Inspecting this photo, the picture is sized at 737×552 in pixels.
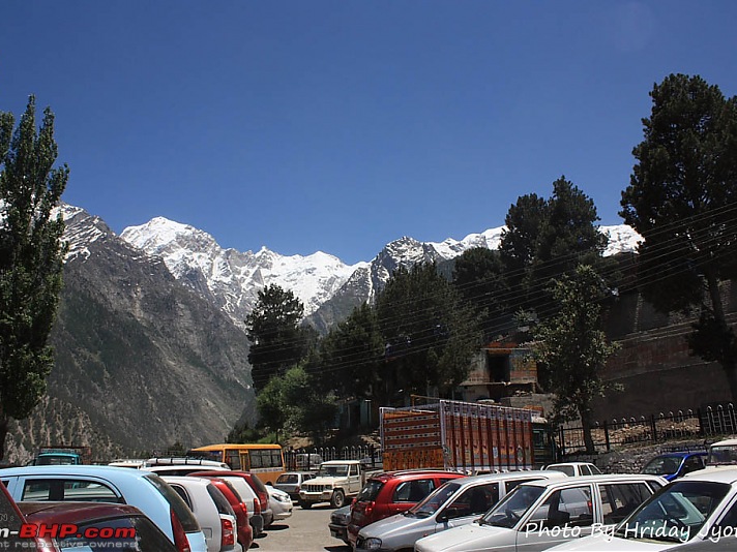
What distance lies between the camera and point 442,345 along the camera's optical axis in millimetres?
49033

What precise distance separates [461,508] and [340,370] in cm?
4322

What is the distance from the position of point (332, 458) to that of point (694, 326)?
2371 centimetres

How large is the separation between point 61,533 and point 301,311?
6990cm

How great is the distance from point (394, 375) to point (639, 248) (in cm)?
2355

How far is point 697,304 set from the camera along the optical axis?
107 ft

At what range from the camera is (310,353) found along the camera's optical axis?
5896 cm

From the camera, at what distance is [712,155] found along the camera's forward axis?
31.4m

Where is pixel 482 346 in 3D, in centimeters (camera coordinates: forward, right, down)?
(5653, 1040, 645)

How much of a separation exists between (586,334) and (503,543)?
22.4 m

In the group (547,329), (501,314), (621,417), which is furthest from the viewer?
(501,314)

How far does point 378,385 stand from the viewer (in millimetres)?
52558

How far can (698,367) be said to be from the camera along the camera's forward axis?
36423mm

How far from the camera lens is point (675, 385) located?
37186mm

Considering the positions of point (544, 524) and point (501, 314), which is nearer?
point (544, 524)

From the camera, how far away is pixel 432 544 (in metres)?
8.61

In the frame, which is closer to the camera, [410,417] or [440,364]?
[410,417]

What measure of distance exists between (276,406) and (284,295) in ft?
53.2

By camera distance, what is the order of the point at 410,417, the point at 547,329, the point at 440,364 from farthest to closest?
1. the point at 440,364
2. the point at 547,329
3. the point at 410,417

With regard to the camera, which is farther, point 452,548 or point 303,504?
point 303,504

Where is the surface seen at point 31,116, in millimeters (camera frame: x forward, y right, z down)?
(28952, -15919, -7555)

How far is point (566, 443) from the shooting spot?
117 ft

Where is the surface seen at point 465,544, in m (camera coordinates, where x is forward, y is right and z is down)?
(8.27, 1.29, 3.58)
